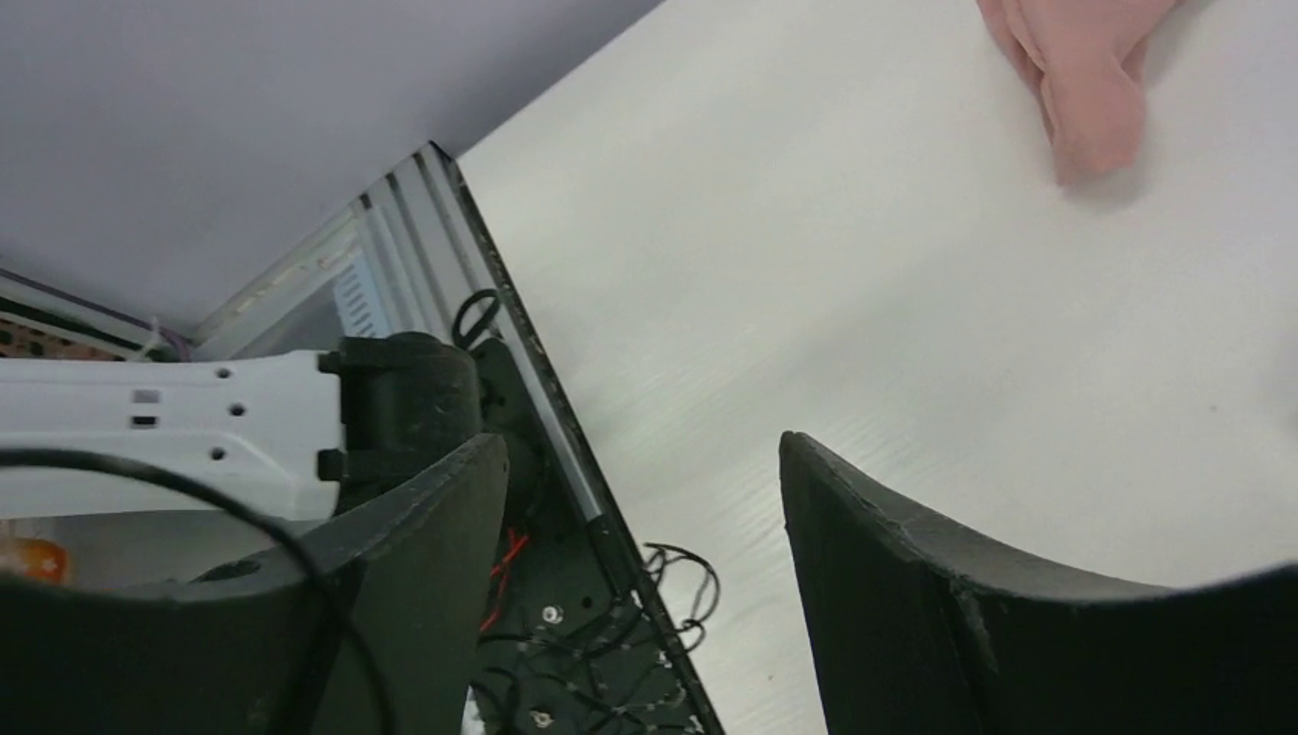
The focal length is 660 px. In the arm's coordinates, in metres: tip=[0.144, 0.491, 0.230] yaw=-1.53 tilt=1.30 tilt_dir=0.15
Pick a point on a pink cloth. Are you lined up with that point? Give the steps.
Pink cloth: at (1070, 42)
Where the gripper would land if lowered vertically: (801, 556)
Gap right in the image ≈ 0.159 m
Gap up in the image ≈ 0.224 m
Image right, in the arm's axes = (cos(yaw), sin(yaw)) = (cos(-1.53), sin(-1.53)) = (0.041, -0.999)
Image up, in the arm's axes = (-sin(yaw), cos(yaw)) = (0.999, 0.041)
Move = gap right × image right + gap up × image up = 0.159 × (0.041, -0.999) + 0.224 × (0.999, 0.041) = (0.230, -0.150) m
New position = tip + move = (0.144, 0.491) + (0.230, -0.150) = (0.374, 0.341) m
Length of the move = √(0.230² + (-0.150)²) = 0.275 m
Lined up (within 0.02 m)? 0.275 ≥ 0.02, so no
